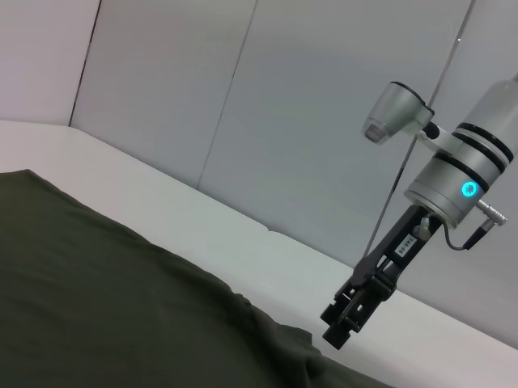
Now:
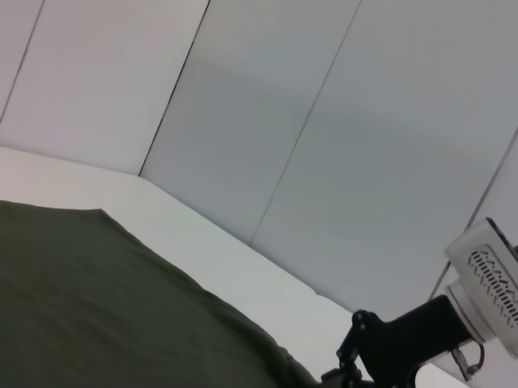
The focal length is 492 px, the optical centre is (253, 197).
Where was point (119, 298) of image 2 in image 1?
[57, 267]
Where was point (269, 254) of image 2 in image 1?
[219, 195]
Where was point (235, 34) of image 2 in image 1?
out of view
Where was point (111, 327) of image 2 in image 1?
[51, 301]
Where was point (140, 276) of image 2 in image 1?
[79, 239]
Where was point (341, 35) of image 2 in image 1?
out of view
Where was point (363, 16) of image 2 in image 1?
out of view
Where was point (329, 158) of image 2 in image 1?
[270, 90]
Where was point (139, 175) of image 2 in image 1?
[69, 125]
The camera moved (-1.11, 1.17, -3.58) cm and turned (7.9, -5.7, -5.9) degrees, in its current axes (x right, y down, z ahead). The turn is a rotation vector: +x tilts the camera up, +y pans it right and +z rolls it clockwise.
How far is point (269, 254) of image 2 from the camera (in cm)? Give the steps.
Match in image 1: (219, 195)
Lens distortion: small
Without the rotation = (219, 195) rotated by (-7.9, 5.7, 5.9) degrees = (265, 262)
Parallax in y = 262 - 254 = 8 px, too small to triangulate
Estimated depth ~ 102.1 cm
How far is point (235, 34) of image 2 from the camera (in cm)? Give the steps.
Match in image 1: out of view, so can't triangulate
Estimated depth ~ 111.9 cm
